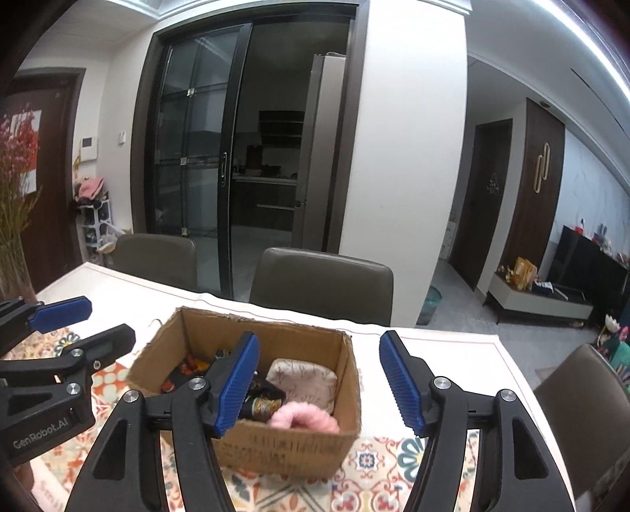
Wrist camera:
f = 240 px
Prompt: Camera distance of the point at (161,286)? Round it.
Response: about 0.6 metres

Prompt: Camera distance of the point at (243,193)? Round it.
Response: about 3.2 metres

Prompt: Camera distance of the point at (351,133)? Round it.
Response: about 1.1 metres

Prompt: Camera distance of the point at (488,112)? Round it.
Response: about 2.0 metres

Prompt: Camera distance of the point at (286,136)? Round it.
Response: about 3.0 metres

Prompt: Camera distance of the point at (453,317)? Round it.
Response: about 1.9 metres

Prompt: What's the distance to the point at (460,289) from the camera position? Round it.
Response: about 2.5 metres

